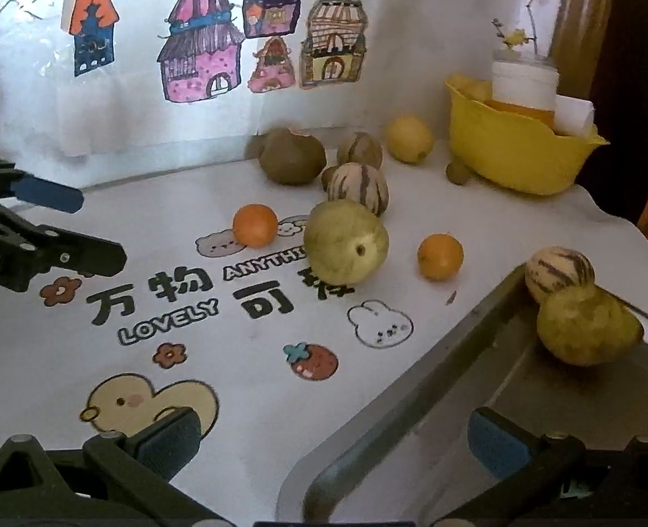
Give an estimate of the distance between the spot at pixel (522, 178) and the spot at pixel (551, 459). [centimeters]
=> About 42.3 cm, straight-line.
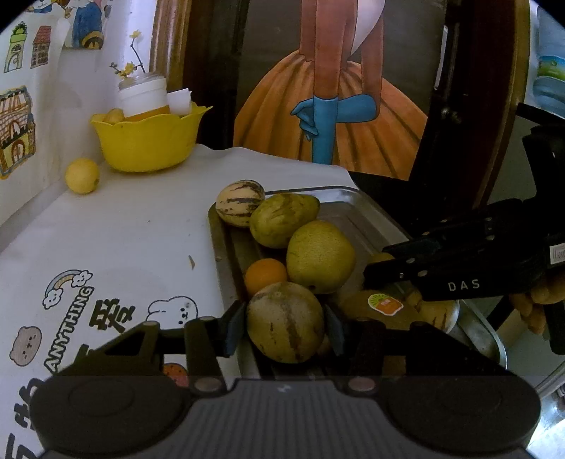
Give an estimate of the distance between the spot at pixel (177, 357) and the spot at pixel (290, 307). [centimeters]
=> About 8.3 cm, straight-line.
